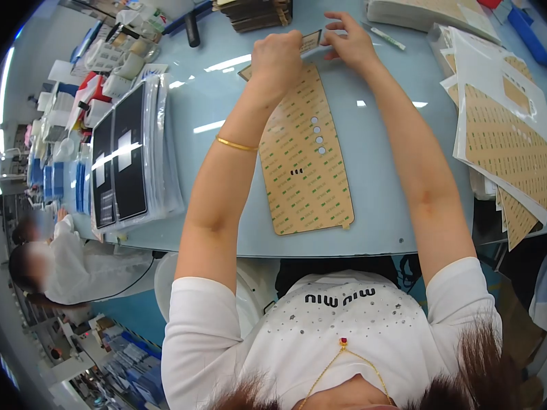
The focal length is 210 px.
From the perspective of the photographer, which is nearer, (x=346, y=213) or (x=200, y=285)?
(x=200, y=285)

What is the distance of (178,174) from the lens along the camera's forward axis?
1.278 feet

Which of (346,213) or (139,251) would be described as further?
(139,251)

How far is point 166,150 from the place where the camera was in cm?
37.5

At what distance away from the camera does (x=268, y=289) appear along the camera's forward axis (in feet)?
2.58

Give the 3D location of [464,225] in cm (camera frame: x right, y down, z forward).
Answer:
(23.4, 2.3, 17.8)

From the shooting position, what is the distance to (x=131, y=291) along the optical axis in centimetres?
85.0

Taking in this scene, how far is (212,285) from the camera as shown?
0.21 meters

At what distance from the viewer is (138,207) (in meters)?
0.34

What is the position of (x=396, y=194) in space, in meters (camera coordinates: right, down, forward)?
(0.192, -0.018, 0.289)

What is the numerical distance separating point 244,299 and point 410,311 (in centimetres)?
52.7

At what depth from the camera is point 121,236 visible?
1.593 feet

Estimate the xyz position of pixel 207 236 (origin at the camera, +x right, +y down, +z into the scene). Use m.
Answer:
(-0.081, 0.038, 0.247)

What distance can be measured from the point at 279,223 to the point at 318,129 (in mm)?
164

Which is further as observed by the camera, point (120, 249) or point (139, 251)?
point (139, 251)

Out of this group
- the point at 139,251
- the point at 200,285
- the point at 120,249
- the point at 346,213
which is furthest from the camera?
the point at 139,251

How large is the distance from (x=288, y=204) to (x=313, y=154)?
8.8cm

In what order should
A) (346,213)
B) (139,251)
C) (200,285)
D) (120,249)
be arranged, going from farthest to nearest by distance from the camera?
(139,251) > (120,249) > (346,213) > (200,285)

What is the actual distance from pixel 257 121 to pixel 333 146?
0.13m

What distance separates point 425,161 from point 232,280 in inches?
11.61

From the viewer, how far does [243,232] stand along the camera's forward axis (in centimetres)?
38.4

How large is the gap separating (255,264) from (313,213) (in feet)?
1.84

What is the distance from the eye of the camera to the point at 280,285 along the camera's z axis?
0.57 metres
